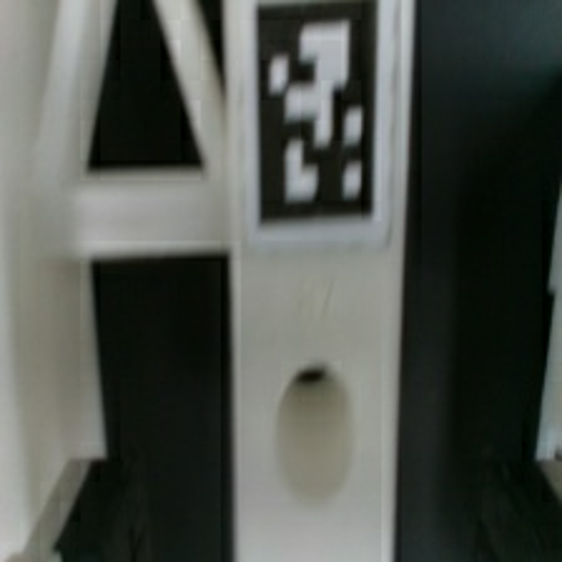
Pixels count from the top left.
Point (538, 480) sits 7.2 cm from the camera.
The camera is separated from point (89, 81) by 7.9 cm.
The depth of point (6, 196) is 7.1 cm.
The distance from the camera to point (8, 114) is 7.0 cm.
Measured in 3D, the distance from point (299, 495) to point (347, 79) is 4.4 cm.
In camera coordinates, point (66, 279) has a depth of 8.8 cm.
